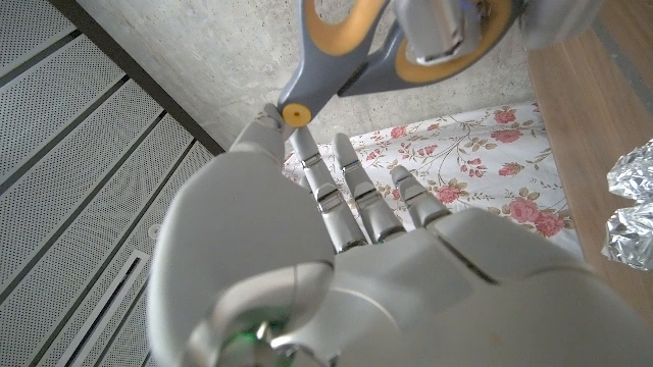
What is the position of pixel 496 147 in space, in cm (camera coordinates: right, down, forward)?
(47.9, -10.5, 62.1)

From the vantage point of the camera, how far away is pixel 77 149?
958 mm

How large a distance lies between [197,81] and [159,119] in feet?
1.014

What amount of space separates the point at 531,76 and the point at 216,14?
40.84 inches

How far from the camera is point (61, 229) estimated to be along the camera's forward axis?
0.917 m

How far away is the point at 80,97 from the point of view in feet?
3.190

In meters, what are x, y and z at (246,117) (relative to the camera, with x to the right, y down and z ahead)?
(-0.407, -0.356, 1.234)

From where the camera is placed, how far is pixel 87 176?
38.54 inches

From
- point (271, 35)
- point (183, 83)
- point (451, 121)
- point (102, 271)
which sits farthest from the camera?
point (183, 83)

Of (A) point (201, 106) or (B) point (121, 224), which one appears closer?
(B) point (121, 224)

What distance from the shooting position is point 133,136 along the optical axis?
3.673 feet

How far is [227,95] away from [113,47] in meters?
0.531

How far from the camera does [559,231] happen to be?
1.530 feet

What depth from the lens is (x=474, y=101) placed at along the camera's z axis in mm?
793

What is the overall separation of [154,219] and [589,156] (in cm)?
155.9

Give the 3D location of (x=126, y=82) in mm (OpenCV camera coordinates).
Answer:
(-949, -478, 1103)

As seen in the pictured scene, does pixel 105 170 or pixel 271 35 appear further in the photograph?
pixel 105 170

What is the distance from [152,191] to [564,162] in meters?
1.553

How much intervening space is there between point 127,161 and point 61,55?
0.435 meters

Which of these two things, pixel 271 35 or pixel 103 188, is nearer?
pixel 271 35

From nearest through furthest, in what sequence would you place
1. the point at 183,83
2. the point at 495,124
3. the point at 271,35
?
the point at 495,124
the point at 271,35
the point at 183,83

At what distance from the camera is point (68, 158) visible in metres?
0.937

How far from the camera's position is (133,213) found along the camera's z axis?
3.642 feet
